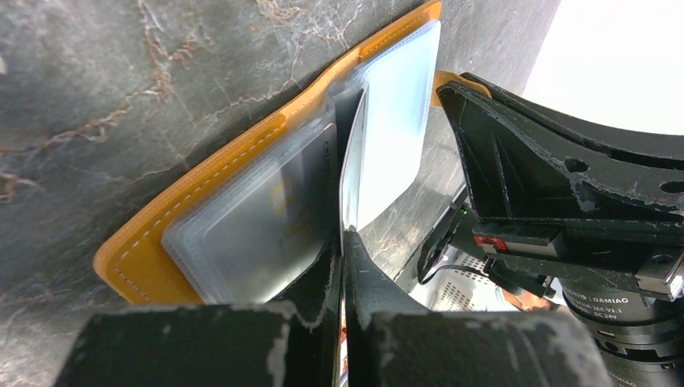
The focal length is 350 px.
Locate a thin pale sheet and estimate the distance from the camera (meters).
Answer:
(353,153), 0.137 meters

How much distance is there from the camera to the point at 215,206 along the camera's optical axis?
0.088 meters

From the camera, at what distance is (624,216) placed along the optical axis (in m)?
0.139

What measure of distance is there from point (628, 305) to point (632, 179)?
65 millimetres

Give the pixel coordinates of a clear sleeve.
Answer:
(209, 242)

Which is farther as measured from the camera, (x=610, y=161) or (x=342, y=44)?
(x=610, y=161)

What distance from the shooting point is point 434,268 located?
47.4 centimetres

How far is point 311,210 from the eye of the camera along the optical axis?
126 mm

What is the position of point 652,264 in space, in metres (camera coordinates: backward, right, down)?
(-0.128, 0.113, 0.026)

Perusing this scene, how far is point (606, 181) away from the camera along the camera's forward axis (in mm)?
138

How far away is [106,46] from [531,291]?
18.48 inches

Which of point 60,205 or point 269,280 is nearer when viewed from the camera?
point 60,205

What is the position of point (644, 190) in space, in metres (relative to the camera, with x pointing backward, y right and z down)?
(-0.129, 0.111, -0.002)

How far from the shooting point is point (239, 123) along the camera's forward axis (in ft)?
0.308

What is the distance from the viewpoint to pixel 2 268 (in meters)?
0.062

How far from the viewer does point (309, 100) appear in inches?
4.29

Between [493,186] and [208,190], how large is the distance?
0.165 meters

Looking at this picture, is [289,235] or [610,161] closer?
[289,235]

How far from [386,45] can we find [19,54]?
0.111m
